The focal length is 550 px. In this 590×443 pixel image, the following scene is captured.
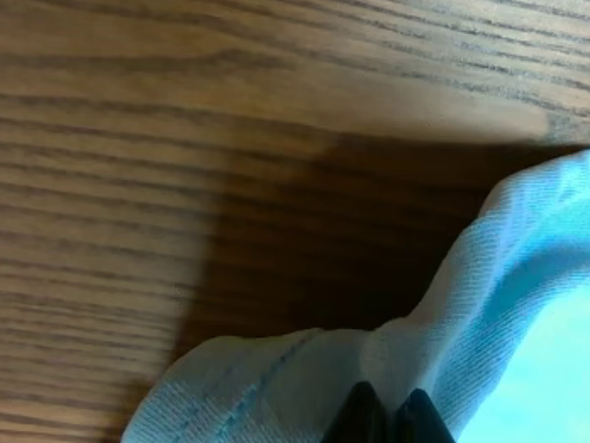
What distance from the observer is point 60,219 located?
0.167m

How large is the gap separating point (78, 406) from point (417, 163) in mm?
135

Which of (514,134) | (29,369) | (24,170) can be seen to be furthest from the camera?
(29,369)

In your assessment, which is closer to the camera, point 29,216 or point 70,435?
point 29,216

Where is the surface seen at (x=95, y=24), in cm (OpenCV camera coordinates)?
(-4.8, -4.8, 14.4)

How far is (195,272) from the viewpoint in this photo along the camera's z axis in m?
0.169

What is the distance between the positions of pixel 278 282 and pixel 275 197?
2.7 centimetres

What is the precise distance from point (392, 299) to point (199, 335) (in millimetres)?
60

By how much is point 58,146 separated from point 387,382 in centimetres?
10.7

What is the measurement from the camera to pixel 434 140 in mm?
145

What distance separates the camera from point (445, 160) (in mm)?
147

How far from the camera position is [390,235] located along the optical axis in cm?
15.7

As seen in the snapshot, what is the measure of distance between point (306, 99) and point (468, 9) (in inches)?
1.86

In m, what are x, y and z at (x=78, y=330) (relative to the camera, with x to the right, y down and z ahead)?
(-0.064, 0.033, 0.181)

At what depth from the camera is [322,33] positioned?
13.8 centimetres

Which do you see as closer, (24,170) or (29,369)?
(24,170)

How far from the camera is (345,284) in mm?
165

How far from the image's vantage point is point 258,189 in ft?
0.513

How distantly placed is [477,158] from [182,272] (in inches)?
3.59

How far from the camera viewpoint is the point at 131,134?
154 millimetres

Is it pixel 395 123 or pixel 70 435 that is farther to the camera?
pixel 70 435

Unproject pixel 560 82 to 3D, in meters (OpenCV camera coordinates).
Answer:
(0.070, -0.037, 0.135)

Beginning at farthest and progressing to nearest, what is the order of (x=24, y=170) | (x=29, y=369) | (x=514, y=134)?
1. (x=29, y=369)
2. (x=24, y=170)
3. (x=514, y=134)
